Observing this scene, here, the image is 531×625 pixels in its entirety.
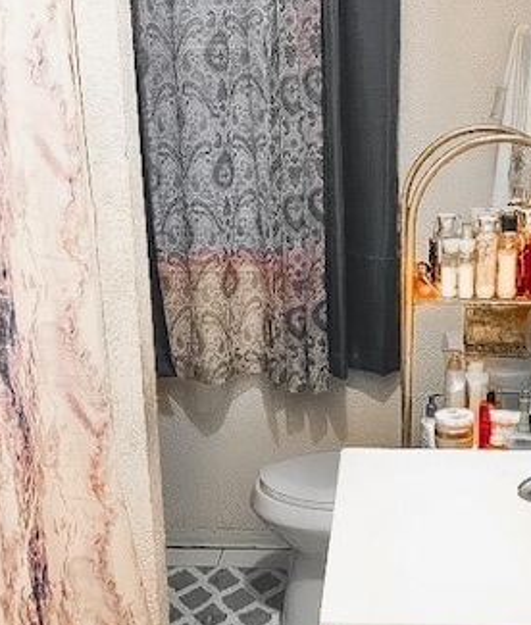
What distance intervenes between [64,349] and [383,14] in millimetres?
1362

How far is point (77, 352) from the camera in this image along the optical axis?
1767mm

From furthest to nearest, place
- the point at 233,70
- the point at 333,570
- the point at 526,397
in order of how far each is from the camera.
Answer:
the point at 233,70 > the point at 526,397 > the point at 333,570

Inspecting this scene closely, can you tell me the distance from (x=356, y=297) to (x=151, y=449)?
3.27ft

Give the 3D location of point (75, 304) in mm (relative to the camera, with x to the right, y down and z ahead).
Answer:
(-318, -12, 1759)

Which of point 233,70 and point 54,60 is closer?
point 54,60

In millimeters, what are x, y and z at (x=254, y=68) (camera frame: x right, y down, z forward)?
(-25, -623, 2670)

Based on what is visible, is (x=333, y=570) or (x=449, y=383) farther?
(x=449, y=383)

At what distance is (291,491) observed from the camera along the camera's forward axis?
261 centimetres

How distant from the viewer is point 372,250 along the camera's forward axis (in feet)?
9.22

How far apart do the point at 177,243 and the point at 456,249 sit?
3.38 feet

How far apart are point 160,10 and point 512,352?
49.4 inches

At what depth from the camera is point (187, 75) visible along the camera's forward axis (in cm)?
269

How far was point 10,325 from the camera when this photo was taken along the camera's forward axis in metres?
1.52

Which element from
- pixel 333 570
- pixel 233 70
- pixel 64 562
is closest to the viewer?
pixel 333 570

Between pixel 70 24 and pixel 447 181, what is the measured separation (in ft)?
4.22

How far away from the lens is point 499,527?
1.61 m

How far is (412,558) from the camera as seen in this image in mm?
1499

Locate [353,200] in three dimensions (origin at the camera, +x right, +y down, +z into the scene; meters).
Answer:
(0.23, -0.30, 2.77)

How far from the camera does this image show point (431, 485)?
1761 millimetres

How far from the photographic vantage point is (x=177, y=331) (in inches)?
114

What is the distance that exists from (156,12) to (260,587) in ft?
5.27

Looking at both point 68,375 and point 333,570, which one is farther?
point 68,375
